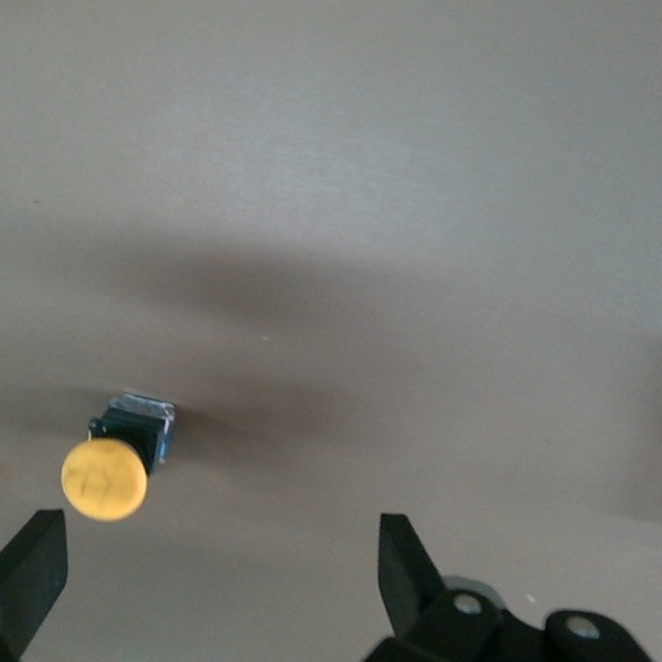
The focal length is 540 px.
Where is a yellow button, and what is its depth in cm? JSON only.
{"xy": [104, 479], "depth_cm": 23.8}
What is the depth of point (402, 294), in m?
0.298
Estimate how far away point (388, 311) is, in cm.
30.0
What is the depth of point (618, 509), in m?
0.321
